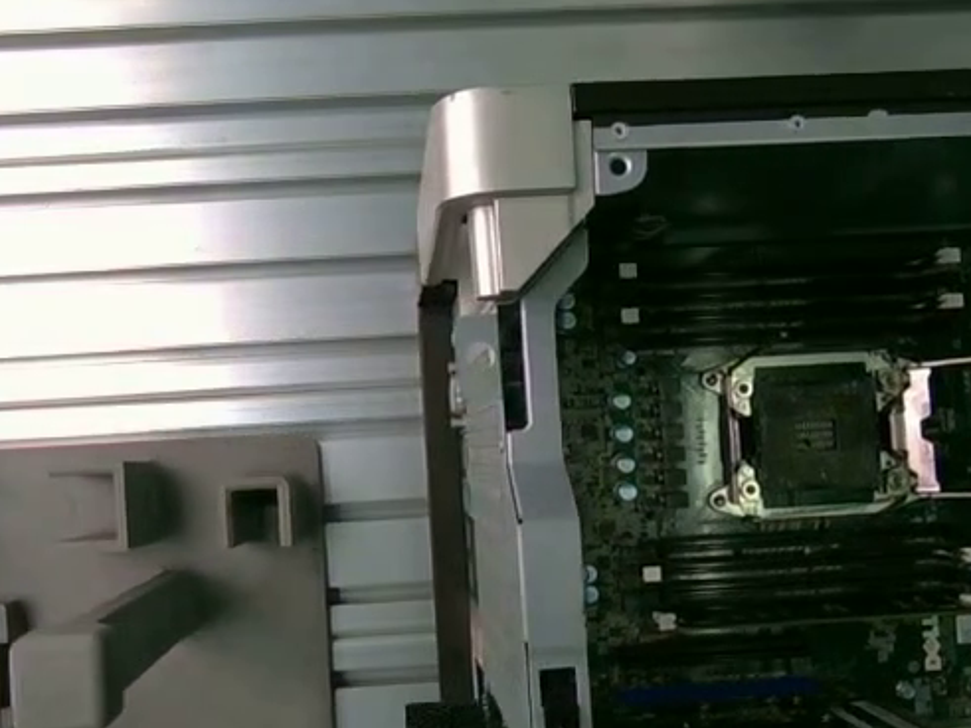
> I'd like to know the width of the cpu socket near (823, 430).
about 3.5 in
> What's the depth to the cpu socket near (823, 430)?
about 14.2 in
